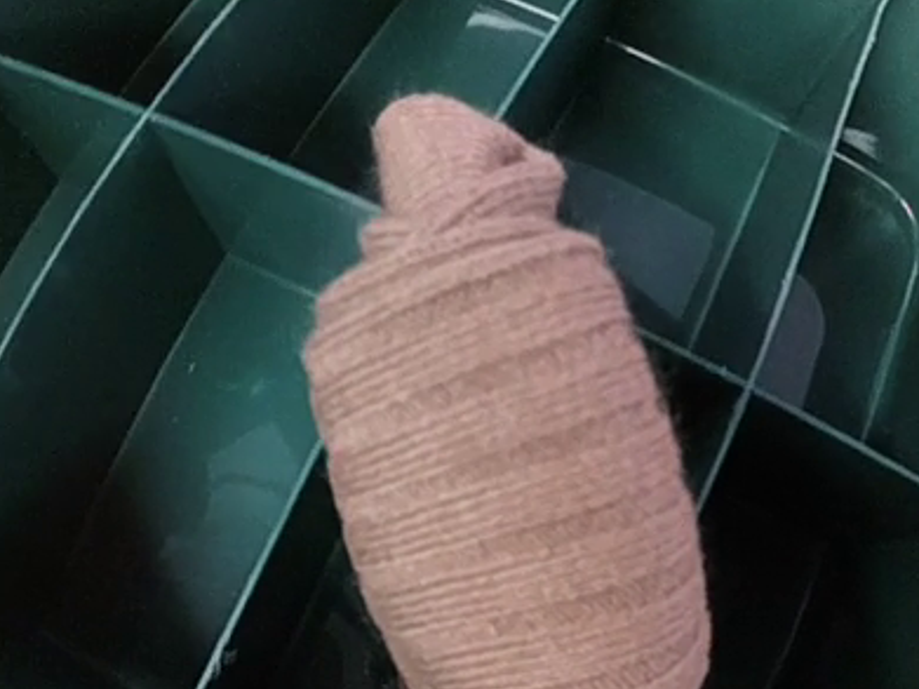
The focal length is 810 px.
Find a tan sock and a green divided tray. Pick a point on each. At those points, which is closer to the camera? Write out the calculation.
Tan sock: at (492, 417), depth ≈ 6.4 cm
Green divided tray: at (95, 629), depth ≈ 17.2 cm
Compare the depths: 6.4 < 17.2
Answer: tan sock
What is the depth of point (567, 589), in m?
0.064
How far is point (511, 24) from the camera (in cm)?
21.2
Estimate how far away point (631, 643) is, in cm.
6.5
